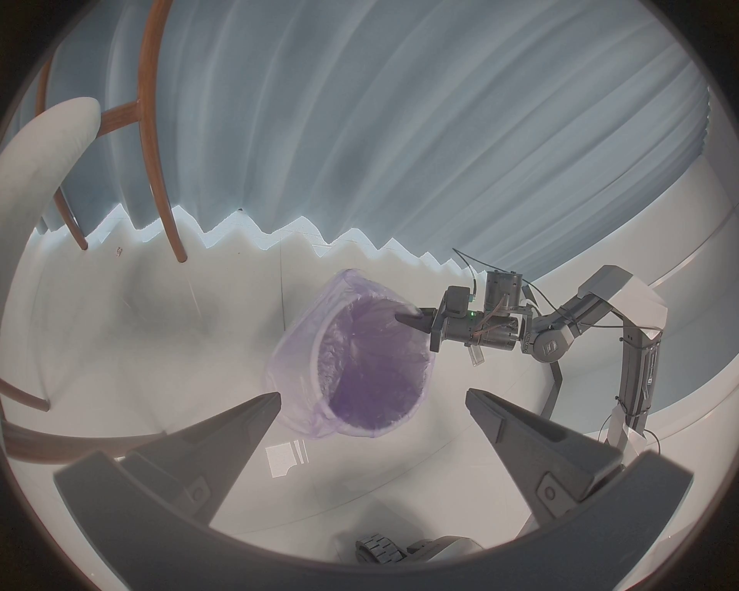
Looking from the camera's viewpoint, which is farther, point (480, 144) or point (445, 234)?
point (445, 234)

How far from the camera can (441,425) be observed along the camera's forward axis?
1.973ft

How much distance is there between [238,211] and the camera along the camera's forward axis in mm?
542

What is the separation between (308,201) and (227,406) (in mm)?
578

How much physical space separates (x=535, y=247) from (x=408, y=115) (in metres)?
1.19

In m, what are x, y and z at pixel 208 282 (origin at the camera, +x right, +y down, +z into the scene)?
(-0.439, -0.038, 0.450)

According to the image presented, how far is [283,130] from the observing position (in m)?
0.33

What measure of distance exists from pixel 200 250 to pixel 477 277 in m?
1.46

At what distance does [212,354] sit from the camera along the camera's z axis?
39.2 centimetres

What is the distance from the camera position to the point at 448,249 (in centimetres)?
92.4

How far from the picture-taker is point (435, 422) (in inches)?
23.50

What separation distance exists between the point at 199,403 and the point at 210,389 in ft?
0.14

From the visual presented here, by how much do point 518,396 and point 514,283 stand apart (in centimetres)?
116.8

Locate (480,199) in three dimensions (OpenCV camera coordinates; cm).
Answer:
(40.7, -35.8, 63.6)

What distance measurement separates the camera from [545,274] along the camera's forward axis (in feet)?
5.33

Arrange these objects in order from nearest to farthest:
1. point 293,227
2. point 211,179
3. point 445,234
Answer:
1. point 211,179
2. point 293,227
3. point 445,234

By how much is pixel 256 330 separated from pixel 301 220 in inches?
16.00

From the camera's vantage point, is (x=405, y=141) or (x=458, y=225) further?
(x=458, y=225)

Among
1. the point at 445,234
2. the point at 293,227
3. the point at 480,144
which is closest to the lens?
the point at 480,144

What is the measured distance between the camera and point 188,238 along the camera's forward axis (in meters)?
0.45

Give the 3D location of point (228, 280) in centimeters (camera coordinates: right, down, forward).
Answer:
(-39.0, -4.4, 47.8)

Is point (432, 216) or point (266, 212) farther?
point (432, 216)

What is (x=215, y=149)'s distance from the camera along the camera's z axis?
0.958 ft
